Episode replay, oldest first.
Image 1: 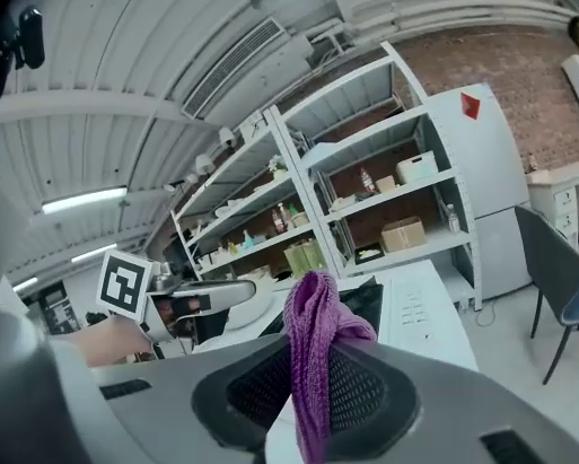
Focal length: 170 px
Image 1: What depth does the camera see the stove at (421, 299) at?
0.19 meters

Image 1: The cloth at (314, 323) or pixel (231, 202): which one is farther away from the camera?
pixel (231, 202)

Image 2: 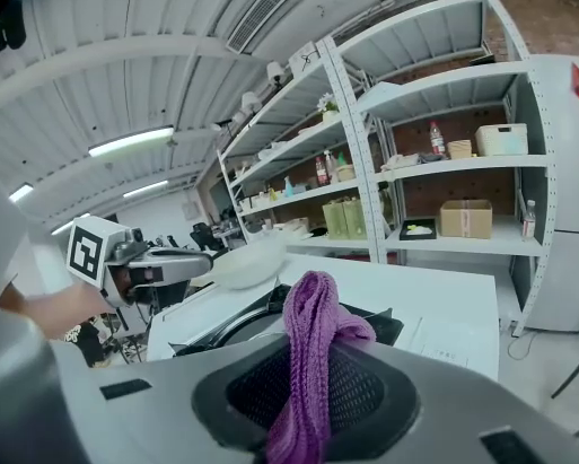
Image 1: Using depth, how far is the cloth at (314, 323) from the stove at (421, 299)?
0.20 meters

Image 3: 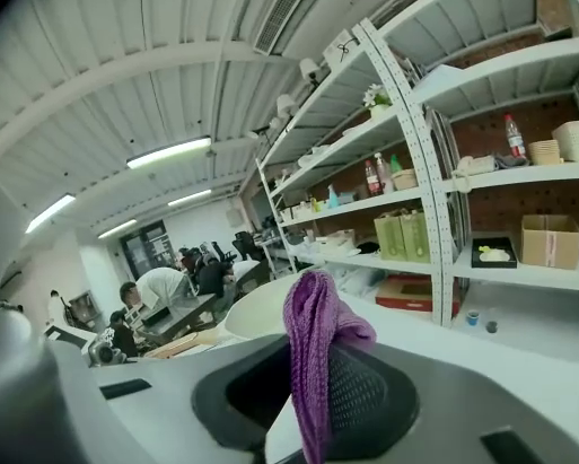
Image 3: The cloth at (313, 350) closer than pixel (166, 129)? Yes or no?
yes

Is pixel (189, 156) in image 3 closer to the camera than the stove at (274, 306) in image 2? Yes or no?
no

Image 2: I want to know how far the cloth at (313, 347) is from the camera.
0.08 meters

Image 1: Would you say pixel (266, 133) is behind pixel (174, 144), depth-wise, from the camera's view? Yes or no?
no

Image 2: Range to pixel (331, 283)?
0.10 meters

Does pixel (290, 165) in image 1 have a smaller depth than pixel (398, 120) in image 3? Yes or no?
no

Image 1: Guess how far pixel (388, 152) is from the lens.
1.43 meters

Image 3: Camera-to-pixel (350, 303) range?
0.43 meters

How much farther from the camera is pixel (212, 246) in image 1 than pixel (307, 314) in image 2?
2.67 meters

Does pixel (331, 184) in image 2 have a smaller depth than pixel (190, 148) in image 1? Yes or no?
yes

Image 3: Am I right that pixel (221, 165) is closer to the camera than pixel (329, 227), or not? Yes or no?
no

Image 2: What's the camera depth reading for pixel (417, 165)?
0.73 meters

